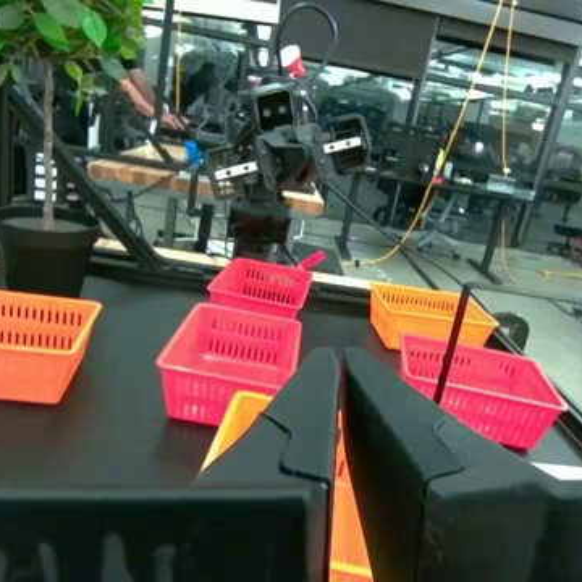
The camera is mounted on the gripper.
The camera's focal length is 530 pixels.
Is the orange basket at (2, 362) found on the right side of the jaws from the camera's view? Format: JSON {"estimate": false}
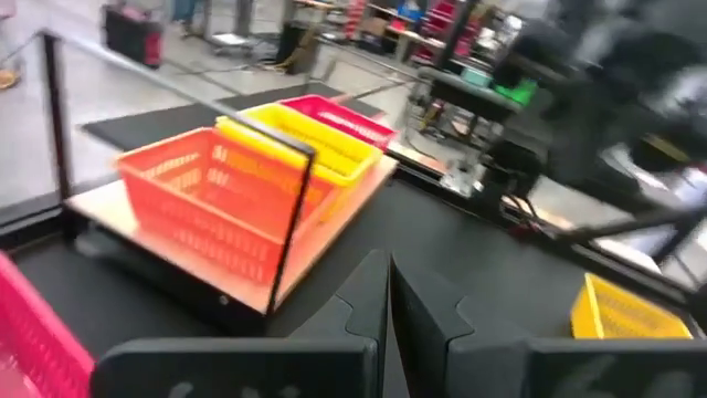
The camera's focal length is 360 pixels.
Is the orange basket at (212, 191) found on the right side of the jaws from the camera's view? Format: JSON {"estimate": false}
